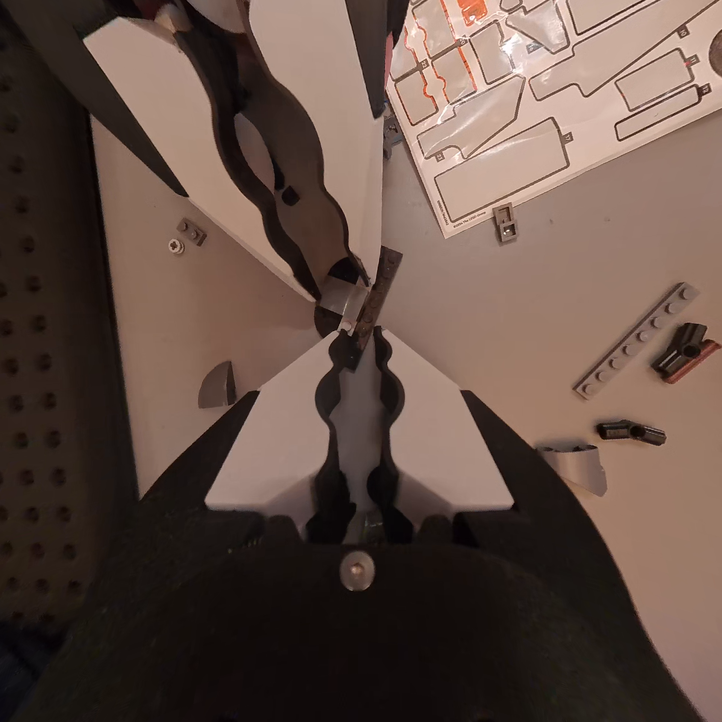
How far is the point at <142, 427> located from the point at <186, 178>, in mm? about 150mm
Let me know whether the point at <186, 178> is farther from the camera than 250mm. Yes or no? no
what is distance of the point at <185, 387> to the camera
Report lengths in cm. about 17.9cm
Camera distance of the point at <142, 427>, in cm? about 18.5cm
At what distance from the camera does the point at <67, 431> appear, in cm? about 16.8cm
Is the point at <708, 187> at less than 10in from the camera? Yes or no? yes
